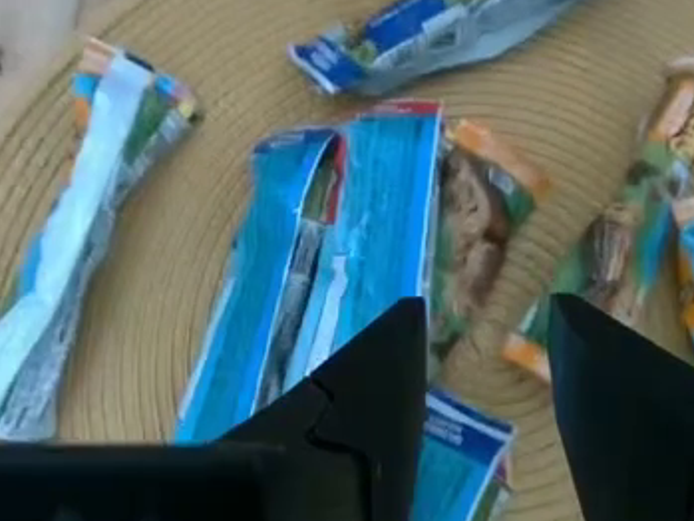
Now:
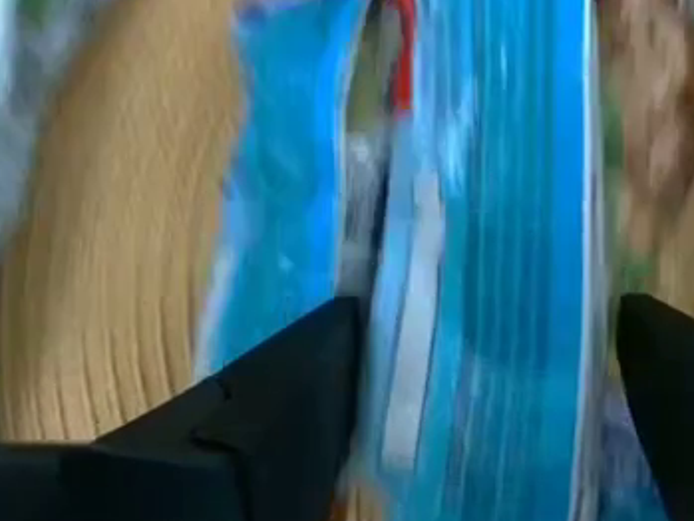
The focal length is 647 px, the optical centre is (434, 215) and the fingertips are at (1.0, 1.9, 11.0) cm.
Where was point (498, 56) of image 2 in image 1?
[383, 195]
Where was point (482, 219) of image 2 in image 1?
[364, 285]
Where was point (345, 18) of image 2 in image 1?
[311, 155]
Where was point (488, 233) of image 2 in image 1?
[367, 290]
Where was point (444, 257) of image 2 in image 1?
[344, 299]
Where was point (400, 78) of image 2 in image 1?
[333, 198]
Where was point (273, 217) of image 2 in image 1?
[256, 265]
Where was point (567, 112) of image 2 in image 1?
[415, 231]
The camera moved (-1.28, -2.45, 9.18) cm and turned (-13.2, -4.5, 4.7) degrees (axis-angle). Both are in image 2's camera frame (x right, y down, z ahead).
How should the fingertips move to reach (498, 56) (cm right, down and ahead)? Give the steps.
Match in image 1: (383, 195)
Lens distortion: small
Without the rotation = (383, 195) rotated by (13.2, 4.5, -4.7) degrees = (425, 45)
Disparity in x = 425 - 498 = -73 px
Pixels from centre = 425 - 434 = -9 px
Depth = (focal length * move right - pixels from centre * move ahead) / disparity = (647 * (-1.28) - (-9) * 9.18) / (-73) = (-828.16 - (-82.62)) / (-73) = -745.54 / (-73) = 10.2 cm
Right of the camera = (x - centre x) * depth / focal length = (498 - 434) * 10.2 / 647 = 1.0 cm
Down from the camera = (y - centre y) * depth / focal length = (56 - 215) * 10.2 / 647 = -2.5 cm
Offset = (right, down, depth) - fingertips = (1.0, -2.5, 10.2) - (1.0, 1.9, 11.0) = (0.0, -4.4, -0.8) cm
Is that point where the fingertips would close? no
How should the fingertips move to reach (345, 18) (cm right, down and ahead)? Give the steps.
Match in image 1: (311, 155)
Lens distortion: small
Without the rotation = (311, 155) rotated by (13.2, 4.5, -4.7) degrees = (348, 9)
Disparity in y = 9 - 18 = -9 px, too small to triangulate
Depth by eye ≈ 11.3 cm
Right of the camera = (x - centre x) * depth / focal length = (345 - 434) * 11.3 / 647 = -1.6 cm
Down from the camera = (y - centre y) * depth / focal length = (18 - 215) * 11.3 / 647 = -3.4 cm
Offset = (right, down, depth) - fingertips = (-1.6, -3.4, 11.3) - (1.0, 1.9, 11.0) = (-2.6, -5.3, 0.3) cm
Is that point where the fingertips would close? no
